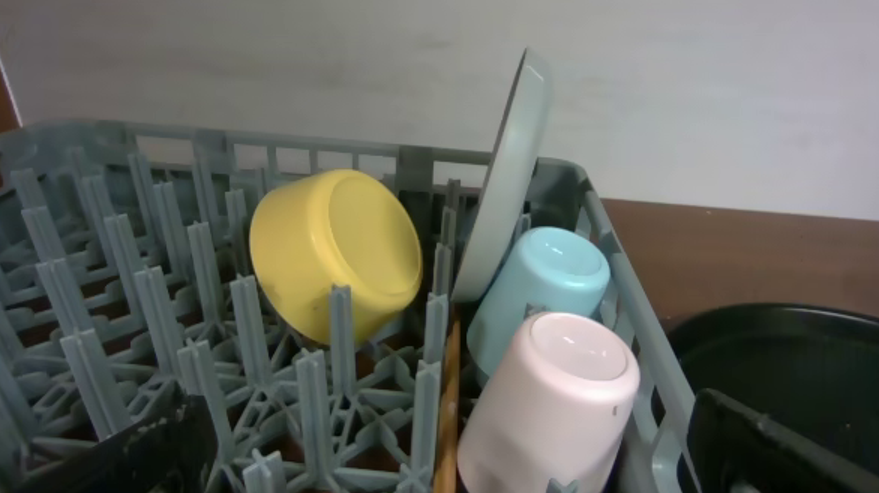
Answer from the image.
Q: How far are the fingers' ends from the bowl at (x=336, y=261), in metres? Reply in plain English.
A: The separation between the fingertips and the bowl at (x=336, y=261) measures 0.192 m.
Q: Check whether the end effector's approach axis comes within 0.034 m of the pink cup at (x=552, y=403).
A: no
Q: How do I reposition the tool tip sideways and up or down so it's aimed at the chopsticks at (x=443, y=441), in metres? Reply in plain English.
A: To center the chopsticks at (x=443, y=441) on the tool axis, the gripper moves 0.006 m to the left and 0.134 m down.
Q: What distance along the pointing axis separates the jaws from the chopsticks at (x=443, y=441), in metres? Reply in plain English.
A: The approach-axis offset between the TCP and the chopsticks at (x=443, y=441) is 0.115 m.
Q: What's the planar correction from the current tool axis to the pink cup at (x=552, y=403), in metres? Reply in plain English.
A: To center the pink cup at (x=552, y=403) on the tool axis, the gripper moves 0.040 m to the right and 0.072 m down.
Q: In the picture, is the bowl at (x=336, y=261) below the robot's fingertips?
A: No.
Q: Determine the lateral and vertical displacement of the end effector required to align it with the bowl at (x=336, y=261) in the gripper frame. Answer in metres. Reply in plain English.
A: The alignment correction needed for the bowl at (x=336, y=261) in the tool frame is 0.067 m to the left and 0.056 m down.
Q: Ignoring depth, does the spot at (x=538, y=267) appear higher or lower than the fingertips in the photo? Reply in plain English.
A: The spot at (x=538, y=267) is higher in the photo.
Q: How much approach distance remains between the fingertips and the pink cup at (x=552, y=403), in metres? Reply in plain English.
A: In the gripper's forward direction, the gap from the tips to the pink cup at (x=552, y=403) measures 0.078 m.
